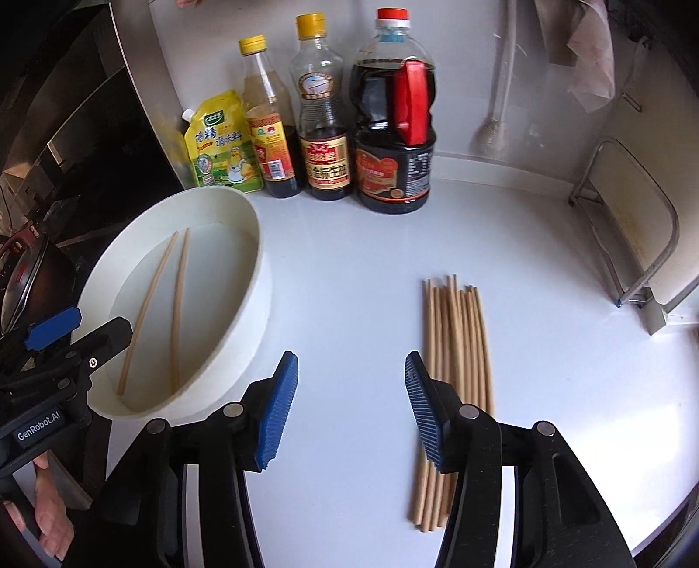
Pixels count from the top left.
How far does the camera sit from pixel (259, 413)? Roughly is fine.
8 cm
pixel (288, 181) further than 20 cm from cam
yes
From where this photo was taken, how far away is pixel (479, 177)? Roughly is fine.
36 cm
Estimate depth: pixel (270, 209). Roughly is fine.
37 cm
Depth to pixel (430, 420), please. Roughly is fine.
8 cm
